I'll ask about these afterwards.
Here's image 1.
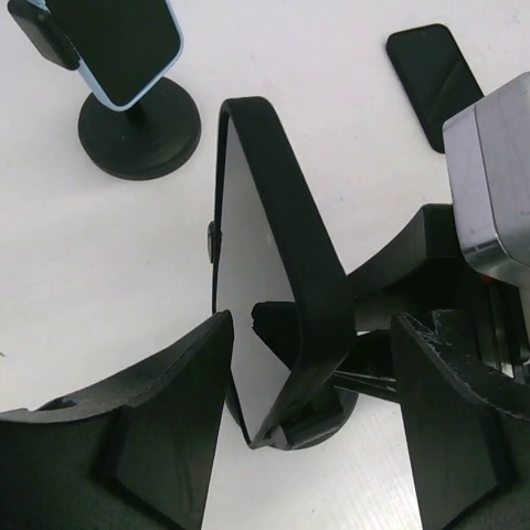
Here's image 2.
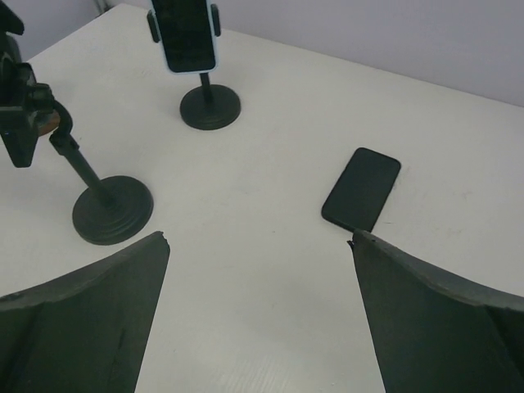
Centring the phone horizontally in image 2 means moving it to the left.
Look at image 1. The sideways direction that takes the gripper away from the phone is left.
